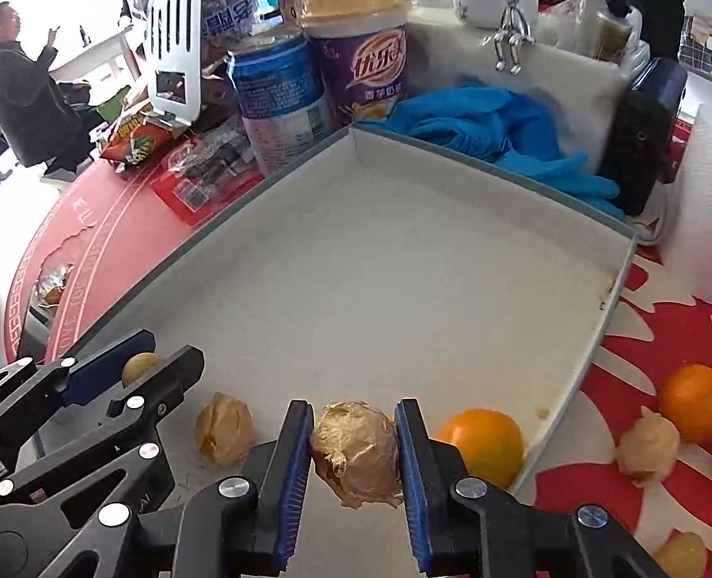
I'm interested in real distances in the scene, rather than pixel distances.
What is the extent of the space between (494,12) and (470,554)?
27.6cm

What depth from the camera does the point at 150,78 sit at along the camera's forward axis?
351 mm

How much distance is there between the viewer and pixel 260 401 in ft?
0.601

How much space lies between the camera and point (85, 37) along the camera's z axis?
162.8 centimetres

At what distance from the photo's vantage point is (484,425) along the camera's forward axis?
130 millimetres

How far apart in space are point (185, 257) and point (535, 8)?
0.888ft

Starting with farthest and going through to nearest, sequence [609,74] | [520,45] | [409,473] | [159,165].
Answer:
[159,165]
[520,45]
[609,74]
[409,473]

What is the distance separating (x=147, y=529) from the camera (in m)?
0.064

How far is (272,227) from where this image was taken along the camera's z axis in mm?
260

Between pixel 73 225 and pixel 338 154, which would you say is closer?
pixel 338 154

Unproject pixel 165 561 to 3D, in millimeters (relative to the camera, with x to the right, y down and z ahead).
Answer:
(-39, 55, 61)

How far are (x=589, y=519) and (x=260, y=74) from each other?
0.276 metres

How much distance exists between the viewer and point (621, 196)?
21.9cm

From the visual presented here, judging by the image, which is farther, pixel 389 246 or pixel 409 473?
pixel 389 246

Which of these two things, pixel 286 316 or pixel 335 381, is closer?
pixel 335 381

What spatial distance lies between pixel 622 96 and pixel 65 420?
0.390 meters

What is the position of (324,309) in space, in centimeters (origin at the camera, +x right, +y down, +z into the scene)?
(-1.7, 1.1, 21.3)

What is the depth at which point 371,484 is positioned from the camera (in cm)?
10.0

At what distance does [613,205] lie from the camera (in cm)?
21.7

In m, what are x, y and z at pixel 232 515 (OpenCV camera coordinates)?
(-0.024, 0.044, 0.068)

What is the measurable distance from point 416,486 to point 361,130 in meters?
0.251

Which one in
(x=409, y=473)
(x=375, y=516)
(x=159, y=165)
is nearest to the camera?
(x=409, y=473)

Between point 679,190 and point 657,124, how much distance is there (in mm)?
41
